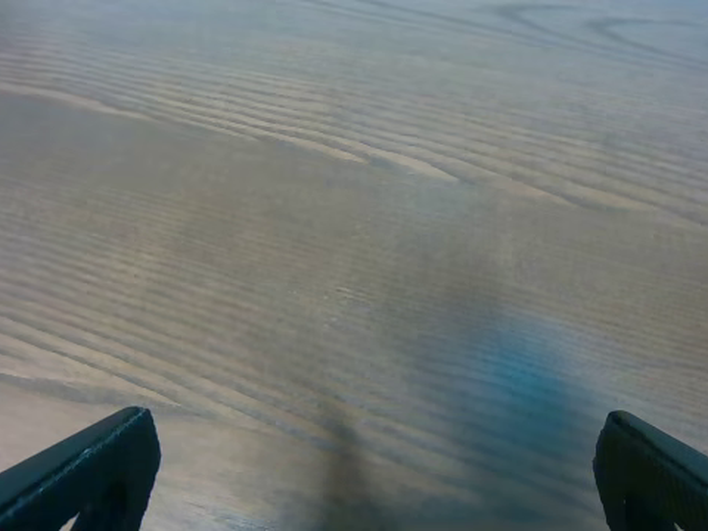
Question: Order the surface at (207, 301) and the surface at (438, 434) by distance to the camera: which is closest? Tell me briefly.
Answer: I'd say the surface at (438, 434).

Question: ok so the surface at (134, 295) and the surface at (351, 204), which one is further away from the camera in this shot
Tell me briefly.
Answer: The surface at (351, 204) is further away.

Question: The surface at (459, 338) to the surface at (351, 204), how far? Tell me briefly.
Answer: About 10.7 cm apart.

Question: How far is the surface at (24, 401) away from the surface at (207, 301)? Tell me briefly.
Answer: Just about 9.0 cm.

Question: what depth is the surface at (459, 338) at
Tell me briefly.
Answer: Roughly 23.5 cm.

